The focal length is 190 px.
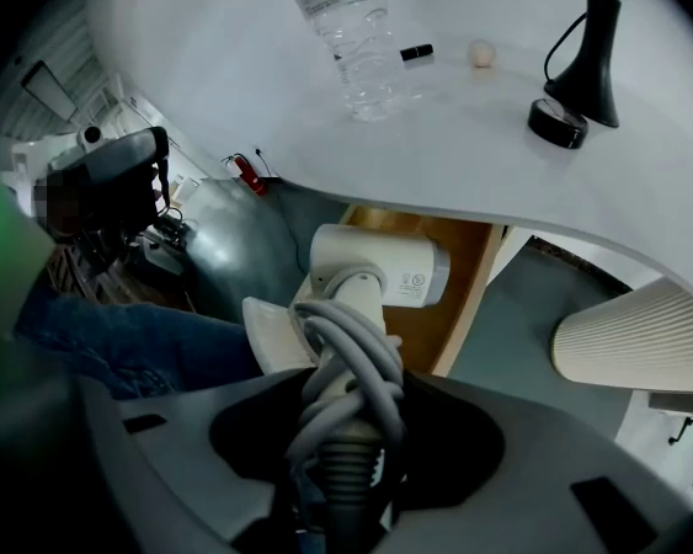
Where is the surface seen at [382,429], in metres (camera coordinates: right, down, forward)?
(0.014, 0.066, 0.066)

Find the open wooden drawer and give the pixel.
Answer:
[467, 283]

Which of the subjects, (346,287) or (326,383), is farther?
(346,287)

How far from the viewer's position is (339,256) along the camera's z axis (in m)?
0.130

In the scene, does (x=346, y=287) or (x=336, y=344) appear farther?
(x=346, y=287)

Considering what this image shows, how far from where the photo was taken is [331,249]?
0.130m

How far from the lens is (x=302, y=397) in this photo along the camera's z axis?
7.8cm

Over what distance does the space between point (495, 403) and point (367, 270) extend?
0.328ft

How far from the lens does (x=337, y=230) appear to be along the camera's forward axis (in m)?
0.134

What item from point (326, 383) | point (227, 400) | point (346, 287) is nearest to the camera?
point (227, 400)

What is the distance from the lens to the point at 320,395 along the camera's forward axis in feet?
0.251

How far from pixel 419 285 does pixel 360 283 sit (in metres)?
0.047

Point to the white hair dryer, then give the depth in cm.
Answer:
[380,271], 12.6 cm

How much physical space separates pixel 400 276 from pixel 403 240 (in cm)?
2.6

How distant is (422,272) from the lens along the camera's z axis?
128 millimetres

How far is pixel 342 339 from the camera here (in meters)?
0.083

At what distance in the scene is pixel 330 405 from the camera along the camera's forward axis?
6.9cm

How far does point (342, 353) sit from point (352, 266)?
63 millimetres

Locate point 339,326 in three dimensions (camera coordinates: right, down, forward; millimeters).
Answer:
(-4, 24, 88)
